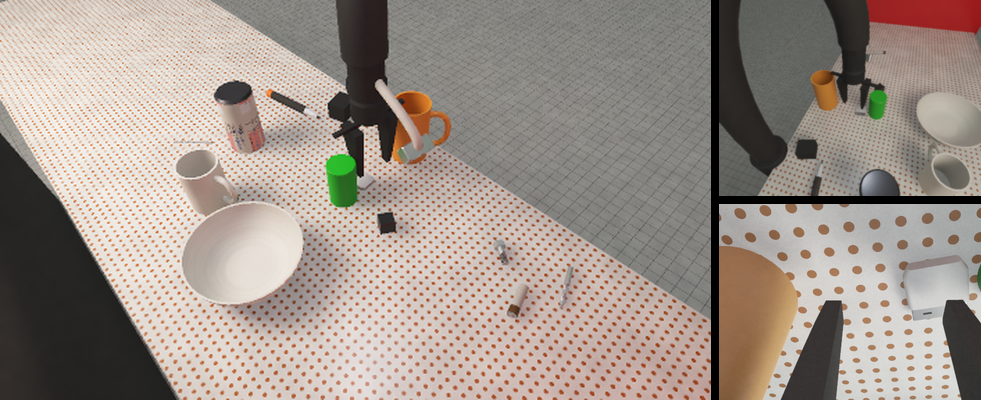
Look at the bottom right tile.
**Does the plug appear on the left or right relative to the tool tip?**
Aligning the TCP with the plug requires a shift to the right.

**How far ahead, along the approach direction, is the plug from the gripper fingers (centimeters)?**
Measured along the approach axis, the fingertips are short of the plug by 1.2 cm.

